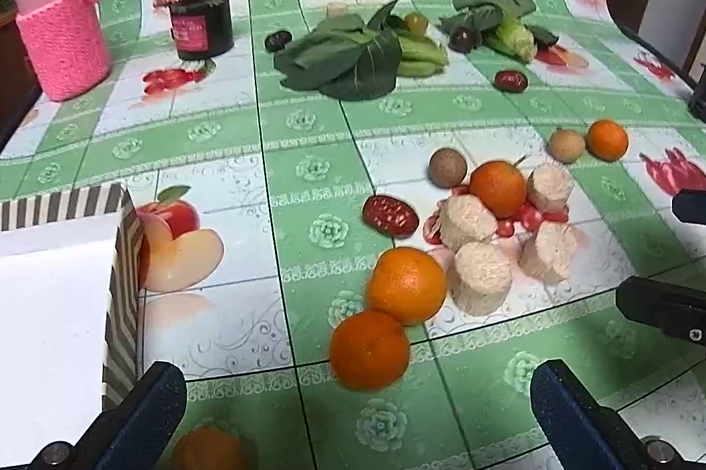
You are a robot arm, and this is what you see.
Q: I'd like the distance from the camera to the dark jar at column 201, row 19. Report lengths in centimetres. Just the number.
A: 30.6
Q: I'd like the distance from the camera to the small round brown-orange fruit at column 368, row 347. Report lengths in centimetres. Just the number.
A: 14.3
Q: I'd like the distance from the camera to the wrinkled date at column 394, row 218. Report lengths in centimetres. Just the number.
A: 19.9
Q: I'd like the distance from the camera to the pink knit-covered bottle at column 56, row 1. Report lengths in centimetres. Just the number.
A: 23.2
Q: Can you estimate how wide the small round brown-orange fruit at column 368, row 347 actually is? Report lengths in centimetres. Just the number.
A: 2.9
